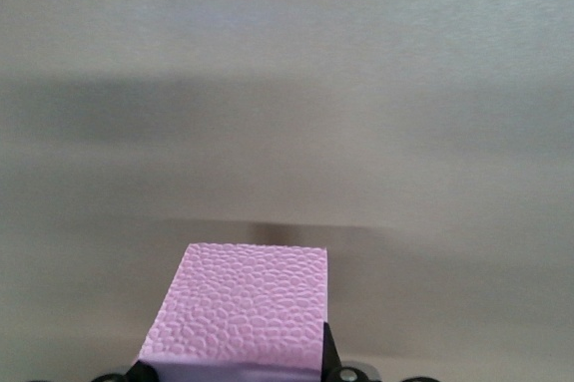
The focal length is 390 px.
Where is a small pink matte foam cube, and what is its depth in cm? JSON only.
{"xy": [234, 343], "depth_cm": 11.9}
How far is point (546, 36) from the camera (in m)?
0.154
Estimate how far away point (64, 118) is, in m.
0.194
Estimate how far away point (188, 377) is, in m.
0.117
